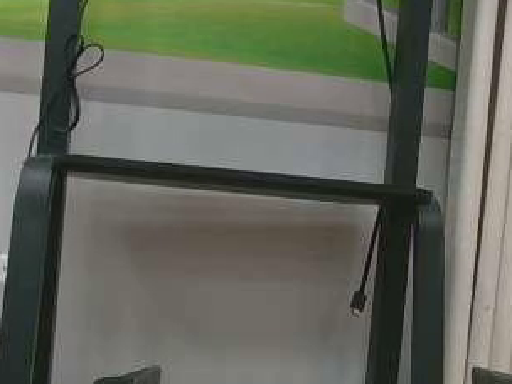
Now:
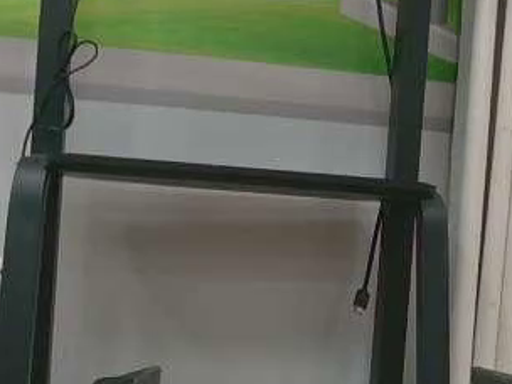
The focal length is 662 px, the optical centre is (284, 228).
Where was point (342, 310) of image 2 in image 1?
[339, 312]
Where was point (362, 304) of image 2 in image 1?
[359, 306]
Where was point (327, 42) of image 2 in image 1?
[329, 48]
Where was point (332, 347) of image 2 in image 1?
[329, 348]
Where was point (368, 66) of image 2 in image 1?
[368, 72]
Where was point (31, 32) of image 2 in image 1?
[38, 34]
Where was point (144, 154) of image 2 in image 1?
[147, 155]
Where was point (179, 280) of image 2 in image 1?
[179, 279]
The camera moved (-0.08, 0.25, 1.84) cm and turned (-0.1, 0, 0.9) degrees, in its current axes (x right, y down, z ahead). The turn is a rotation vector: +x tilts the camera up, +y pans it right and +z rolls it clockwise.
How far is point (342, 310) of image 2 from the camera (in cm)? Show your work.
Match in image 1: (339, 312)
Lens distortion: small
Without the rotation = (339, 312) rotated by (0.1, 0, -0.9) degrees = (340, 310)
Disparity in x = 340 - 342 = -2 px, too small to triangulate
Depth by eye ≈ 111.8 cm
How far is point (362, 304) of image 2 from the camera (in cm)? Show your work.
Match in image 1: (359, 306)
Lens distortion: small
Without the rotation = (359, 306) rotated by (0.1, 0, -0.9) degrees = (360, 304)
Disparity in x = 360 - 362 = -2 px, too small to triangulate
Depth by eye ≈ 96.7 cm
